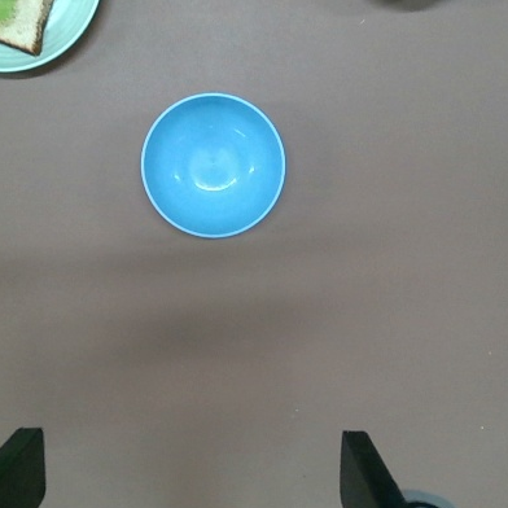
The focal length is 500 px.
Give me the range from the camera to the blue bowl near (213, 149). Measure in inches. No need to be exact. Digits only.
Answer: 20
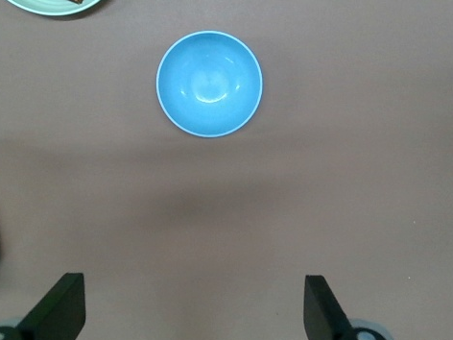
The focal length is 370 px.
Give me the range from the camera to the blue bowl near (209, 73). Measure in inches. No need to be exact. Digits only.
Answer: 20
